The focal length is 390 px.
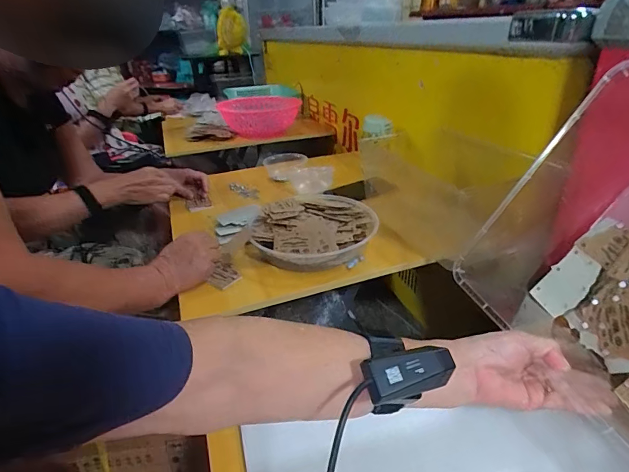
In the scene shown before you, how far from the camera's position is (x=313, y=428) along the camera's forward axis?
16.16 inches

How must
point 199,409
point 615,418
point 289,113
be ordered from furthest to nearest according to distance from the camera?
point 289,113 → point 615,418 → point 199,409

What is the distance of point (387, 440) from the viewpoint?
407mm

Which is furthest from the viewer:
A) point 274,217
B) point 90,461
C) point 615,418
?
point 274,217

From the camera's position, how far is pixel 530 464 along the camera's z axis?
0.38m

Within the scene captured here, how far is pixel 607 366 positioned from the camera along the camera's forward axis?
44.2cm

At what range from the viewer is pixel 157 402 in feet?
0.87

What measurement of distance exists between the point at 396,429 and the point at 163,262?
420mm

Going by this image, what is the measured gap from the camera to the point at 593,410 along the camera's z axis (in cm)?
36.5

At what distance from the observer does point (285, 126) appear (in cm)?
200.7

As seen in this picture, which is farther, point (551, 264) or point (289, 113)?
point (289, 113)

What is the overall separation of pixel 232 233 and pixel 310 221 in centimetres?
18.1

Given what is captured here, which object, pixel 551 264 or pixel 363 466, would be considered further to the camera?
pixel 551 264

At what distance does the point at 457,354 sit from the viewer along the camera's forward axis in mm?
384

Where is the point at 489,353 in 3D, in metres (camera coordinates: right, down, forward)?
(0.172, 0.115, 0.383)

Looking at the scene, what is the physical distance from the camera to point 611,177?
1.967 ft

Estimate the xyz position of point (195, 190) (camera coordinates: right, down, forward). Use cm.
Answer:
(-31.6, -12.1, 102.2)

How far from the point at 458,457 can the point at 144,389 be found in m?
0.31

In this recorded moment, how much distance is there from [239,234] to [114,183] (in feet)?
1.18

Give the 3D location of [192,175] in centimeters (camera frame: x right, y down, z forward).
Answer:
(-32.5, -16.2, 103.1)

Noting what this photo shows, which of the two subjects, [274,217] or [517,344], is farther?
[274,217]

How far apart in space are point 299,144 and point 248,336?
5.134ft

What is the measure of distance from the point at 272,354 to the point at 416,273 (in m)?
1.13
